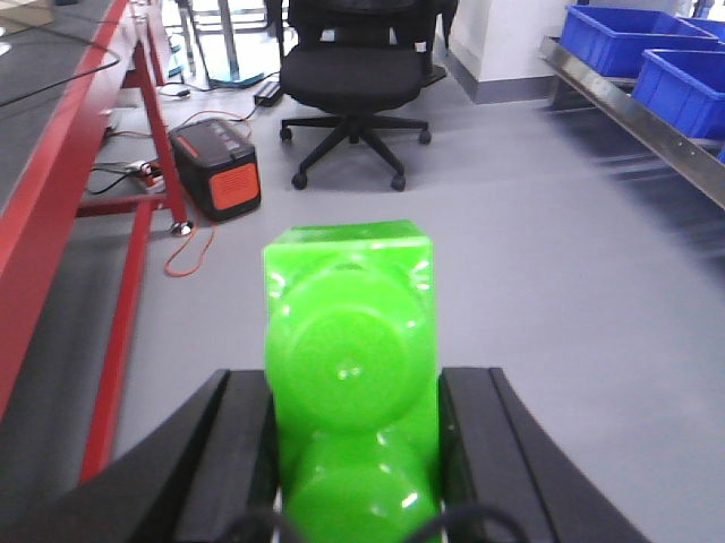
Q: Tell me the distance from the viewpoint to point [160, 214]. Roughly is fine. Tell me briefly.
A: From the viewpoint of this photo, point [160, 214] is 198 centimeters away.
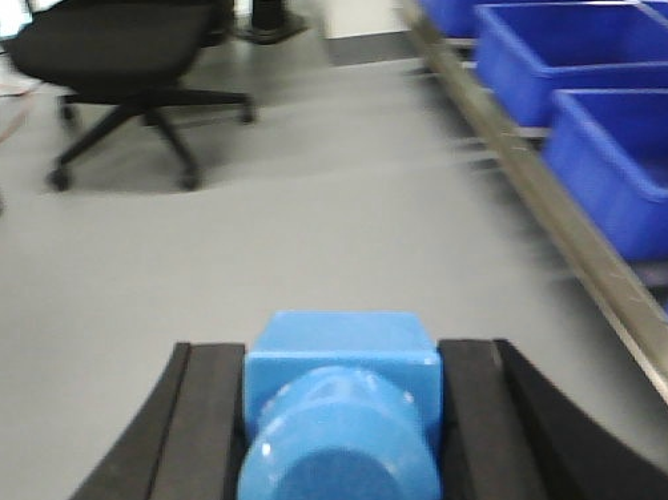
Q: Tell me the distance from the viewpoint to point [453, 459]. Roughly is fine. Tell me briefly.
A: From the viewpoint of this photo, point [453, 459] is 10 centimeters away.
